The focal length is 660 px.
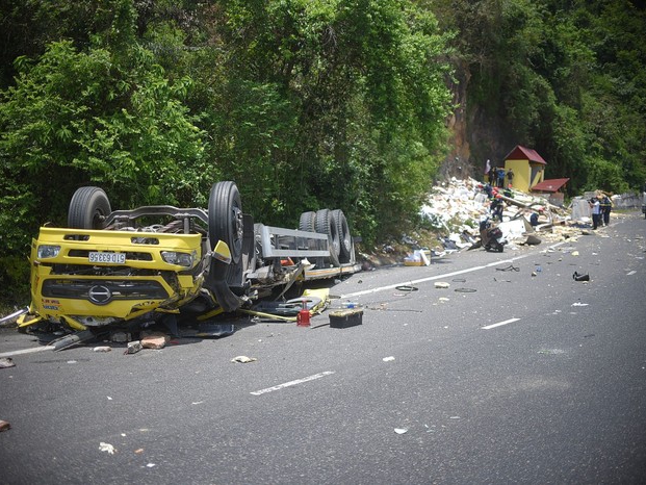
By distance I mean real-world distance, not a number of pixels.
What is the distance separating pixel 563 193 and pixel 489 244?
33123 millimetres

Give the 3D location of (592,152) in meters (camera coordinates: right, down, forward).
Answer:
(24.27, -8.11, 60.28)

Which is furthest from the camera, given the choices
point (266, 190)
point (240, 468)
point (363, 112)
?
point (363, 112)

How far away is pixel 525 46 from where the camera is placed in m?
46.9

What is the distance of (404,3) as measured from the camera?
1905 cm

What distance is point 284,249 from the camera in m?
10.1

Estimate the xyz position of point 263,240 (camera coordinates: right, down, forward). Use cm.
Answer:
(-82, -2, 915)

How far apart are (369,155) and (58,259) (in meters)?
13.1

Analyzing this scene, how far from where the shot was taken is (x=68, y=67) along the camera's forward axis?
32.8ft

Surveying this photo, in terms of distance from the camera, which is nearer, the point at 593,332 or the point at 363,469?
the point at 363,469

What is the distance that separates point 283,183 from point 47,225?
8.73 metres

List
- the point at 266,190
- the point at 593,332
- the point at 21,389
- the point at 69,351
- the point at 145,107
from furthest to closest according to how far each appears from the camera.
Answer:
1. the point at 266,190
2. the point at 145,107
3. the point at 593,332
4. the point at 69,351
5. the point at 21,389

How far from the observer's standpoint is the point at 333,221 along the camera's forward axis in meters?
13.2

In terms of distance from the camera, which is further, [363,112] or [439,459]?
[363,112]

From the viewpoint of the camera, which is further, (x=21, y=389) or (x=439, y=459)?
(x=21, y=389)

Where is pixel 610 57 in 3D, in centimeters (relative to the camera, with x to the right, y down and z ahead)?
(2501, -1609, 5833)

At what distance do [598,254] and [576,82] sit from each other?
4236 cm

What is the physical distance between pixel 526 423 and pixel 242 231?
476 cm

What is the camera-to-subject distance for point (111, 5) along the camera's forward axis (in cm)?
1192

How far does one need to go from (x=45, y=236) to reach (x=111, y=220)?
5.05 ft

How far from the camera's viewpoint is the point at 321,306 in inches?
387

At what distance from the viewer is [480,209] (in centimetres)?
3145

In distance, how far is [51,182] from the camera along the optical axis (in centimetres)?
1033
